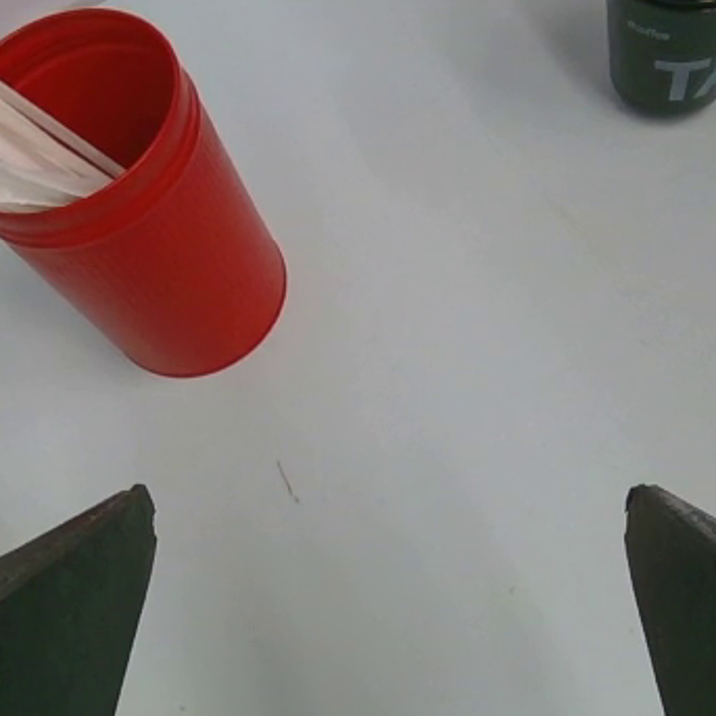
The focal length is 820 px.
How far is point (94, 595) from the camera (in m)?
0.121
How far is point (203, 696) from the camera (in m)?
0.383
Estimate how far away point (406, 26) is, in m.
0.513
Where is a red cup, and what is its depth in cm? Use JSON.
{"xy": [168, 259], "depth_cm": 35.1}
